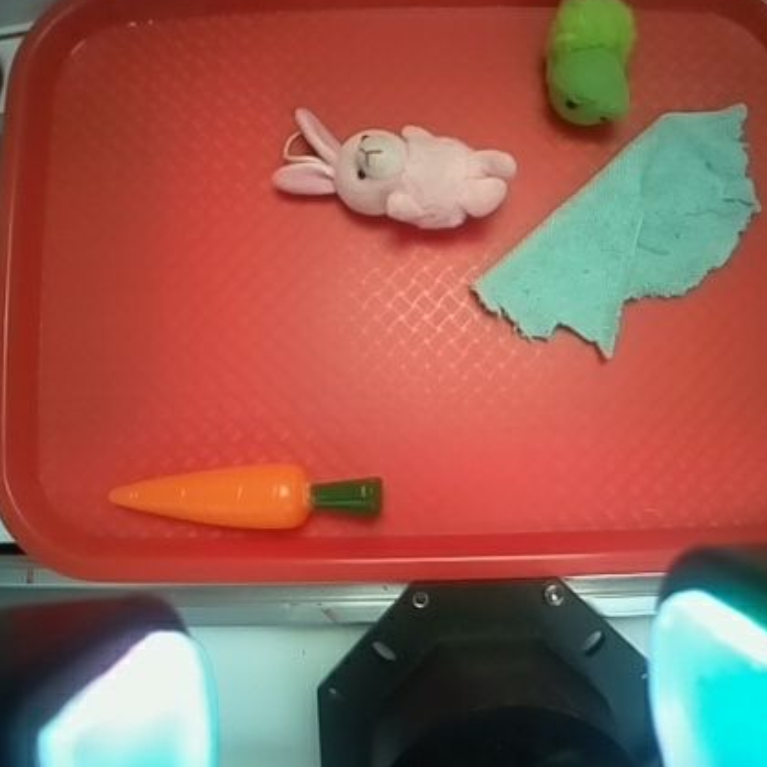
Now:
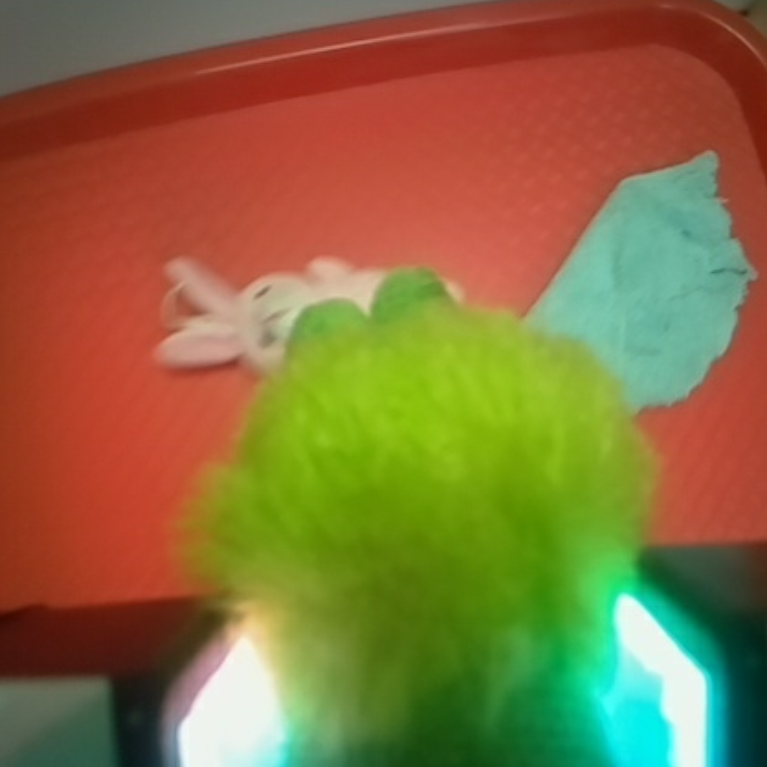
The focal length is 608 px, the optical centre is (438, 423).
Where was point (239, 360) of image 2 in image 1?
[334, 195]
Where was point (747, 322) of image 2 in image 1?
[746, 245]
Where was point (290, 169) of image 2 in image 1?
[401, 60]
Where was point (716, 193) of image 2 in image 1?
[740, 138]
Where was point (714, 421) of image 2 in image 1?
[703, 319]
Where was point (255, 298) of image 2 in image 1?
[355, 147]
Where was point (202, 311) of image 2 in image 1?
[313, 153]
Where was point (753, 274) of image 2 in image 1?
[758, 208]
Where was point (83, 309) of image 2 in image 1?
[222, 137]
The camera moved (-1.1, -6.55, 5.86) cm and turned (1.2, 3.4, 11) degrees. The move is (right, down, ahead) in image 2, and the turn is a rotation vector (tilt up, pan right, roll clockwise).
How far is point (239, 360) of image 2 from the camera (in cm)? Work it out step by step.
Same point in image 1: (334, 195)
Lens distortion: small
Corrected for the turn = (334, 195) rotated by (-1.2, -3.4, -11) degrees = (257, 234)
Parallax in y = 234 − 360 = -126 px
Pixels from centre = 234 − 423 = -189 px
Depth = (focal length × move down − pixels from centre × move ahead) ÷ parallax = (608 × (-6.55) − (-189) × 5.86) ÷ (-126) = (-3982.4 − (-1107.54)) ÷ (-126) = -2874.86 ÷ (-126) = 22.8 cm
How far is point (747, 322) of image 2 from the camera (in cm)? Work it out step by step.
Same point in image 1: (746, 245)
Lens distortion: too large to triangulate
Depth by eye ≈ 24.6 cm
